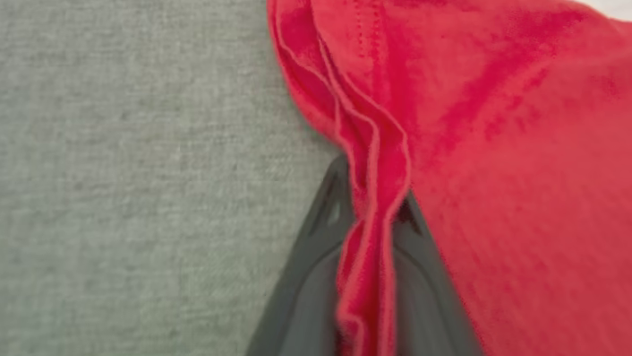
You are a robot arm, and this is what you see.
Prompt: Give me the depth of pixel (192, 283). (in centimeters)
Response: 9.2

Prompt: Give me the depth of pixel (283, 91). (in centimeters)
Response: 11.2

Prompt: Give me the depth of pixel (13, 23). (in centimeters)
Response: 12.2

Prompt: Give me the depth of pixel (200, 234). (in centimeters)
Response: 9.6

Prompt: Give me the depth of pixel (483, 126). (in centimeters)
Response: 10.0

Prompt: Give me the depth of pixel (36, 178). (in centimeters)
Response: 10.1

